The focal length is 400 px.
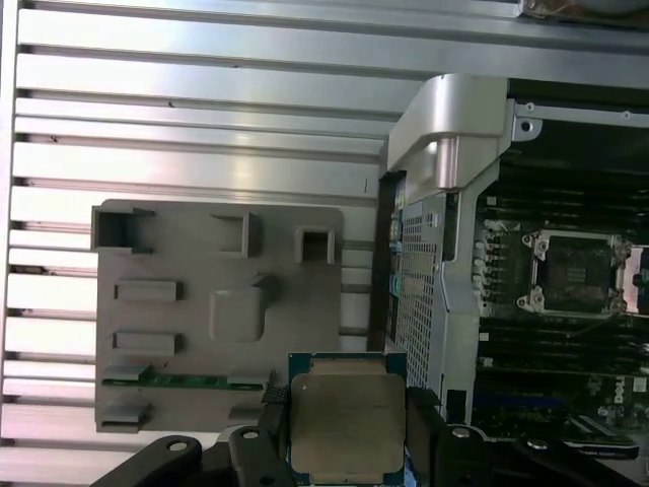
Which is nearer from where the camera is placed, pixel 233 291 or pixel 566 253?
pixel 233 291

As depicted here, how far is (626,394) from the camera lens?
0.36 m

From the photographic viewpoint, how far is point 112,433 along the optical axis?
0.37 m

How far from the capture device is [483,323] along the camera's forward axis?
1.152ft

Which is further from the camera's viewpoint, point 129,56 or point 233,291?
point 129,56

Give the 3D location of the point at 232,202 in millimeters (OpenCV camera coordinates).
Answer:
(-82, -43, 366)

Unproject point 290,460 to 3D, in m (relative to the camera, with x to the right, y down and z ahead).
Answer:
(-0.012, 0.080, 0.152)

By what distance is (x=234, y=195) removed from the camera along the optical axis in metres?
0.37

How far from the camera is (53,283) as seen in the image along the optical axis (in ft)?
1.19

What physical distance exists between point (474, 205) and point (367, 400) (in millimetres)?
123

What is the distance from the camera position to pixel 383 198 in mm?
351

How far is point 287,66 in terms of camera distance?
0.36 meters

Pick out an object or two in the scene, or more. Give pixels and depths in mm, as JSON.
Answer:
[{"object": "cpu", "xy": [345, 418], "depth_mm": 150}, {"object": "fixture", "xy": [202, 303], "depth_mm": 360}]

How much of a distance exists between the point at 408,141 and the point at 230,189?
0.599 feet

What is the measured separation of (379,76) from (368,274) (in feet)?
0.60

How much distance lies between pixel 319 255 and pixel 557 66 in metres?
0.28

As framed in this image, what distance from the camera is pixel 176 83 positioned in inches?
14.30
